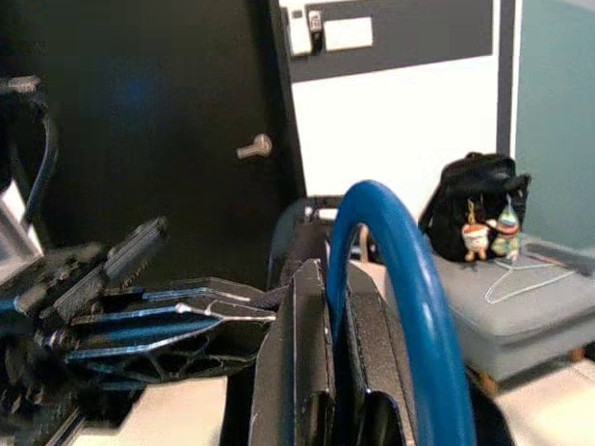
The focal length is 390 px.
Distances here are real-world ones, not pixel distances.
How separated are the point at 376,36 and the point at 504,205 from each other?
0.633m

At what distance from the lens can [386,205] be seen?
6.3cm

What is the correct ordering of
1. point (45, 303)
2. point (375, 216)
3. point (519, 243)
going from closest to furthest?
point (375, 216)
point (45, 303)
point (519, 243)

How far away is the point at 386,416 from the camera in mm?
63

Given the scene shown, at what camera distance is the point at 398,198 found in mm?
65

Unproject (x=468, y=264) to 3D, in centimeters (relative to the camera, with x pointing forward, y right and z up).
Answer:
(115.7, 50.6, -12.1)

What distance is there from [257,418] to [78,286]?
100 millimetres

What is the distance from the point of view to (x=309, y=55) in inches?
45.29

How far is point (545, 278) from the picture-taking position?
3.478 ft

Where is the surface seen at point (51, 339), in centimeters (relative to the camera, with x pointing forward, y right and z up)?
(12.4, -7.9, -3.8)

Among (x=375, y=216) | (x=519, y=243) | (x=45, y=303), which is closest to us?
(x=375, y=216)

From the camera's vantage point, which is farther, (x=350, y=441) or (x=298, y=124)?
(x=298, y=124)

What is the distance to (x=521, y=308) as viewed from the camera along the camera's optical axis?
978mm

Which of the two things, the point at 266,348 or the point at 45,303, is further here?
the point at 45,303

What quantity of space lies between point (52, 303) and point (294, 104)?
3.692ft

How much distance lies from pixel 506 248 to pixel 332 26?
824 mm

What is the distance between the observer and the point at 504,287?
104.6 centimetres

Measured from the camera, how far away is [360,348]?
2.76 inches

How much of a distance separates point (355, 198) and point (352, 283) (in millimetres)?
24

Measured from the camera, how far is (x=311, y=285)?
86mm

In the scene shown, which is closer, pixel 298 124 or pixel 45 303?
pixel 45 303

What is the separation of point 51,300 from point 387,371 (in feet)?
0.377

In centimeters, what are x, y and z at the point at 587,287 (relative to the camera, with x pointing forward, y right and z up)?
(102.2, 76.1, -16.9)
